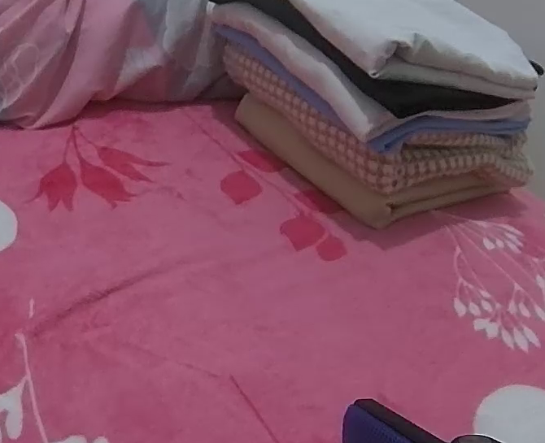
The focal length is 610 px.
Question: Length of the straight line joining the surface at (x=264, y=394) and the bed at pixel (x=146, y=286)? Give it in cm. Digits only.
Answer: 11.9

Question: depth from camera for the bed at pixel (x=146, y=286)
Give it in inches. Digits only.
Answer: 15.9

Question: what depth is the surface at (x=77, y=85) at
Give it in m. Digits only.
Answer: 0.598

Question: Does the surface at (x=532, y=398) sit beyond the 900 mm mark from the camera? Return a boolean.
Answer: false

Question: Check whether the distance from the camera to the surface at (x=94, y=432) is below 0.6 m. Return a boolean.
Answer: true

